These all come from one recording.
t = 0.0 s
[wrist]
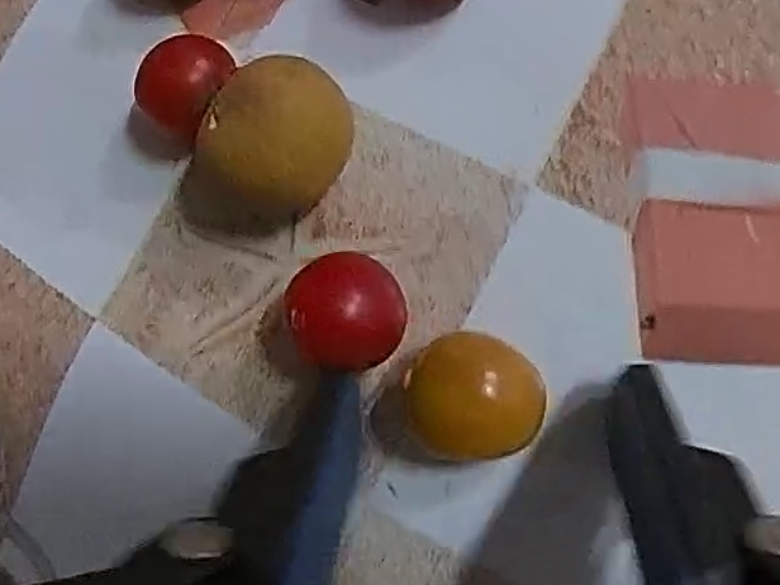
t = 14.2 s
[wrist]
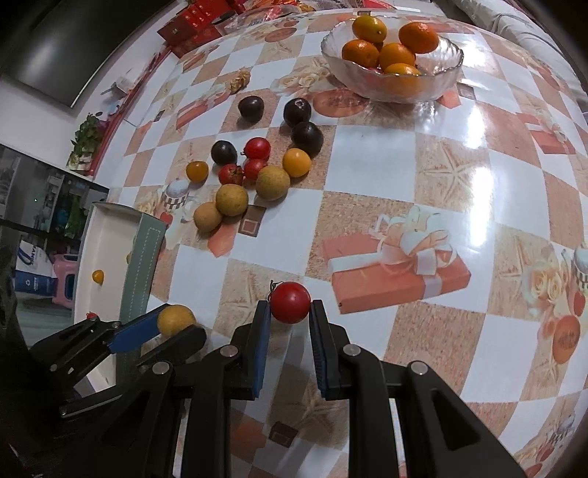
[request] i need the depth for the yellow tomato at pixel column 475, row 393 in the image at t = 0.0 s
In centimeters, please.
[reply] Looks like 11.5 centimetres.
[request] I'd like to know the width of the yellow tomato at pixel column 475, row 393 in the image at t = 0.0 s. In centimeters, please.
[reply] It measures about 2.3 centimetres.
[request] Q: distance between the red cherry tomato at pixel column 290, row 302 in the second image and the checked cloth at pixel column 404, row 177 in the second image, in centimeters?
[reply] Estimated: 11.7 centimetres.
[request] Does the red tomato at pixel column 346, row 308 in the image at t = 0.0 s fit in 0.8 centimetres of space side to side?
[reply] no
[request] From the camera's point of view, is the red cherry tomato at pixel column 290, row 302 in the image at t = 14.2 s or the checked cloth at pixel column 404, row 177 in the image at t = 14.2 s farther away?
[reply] Farther: the checked cloth
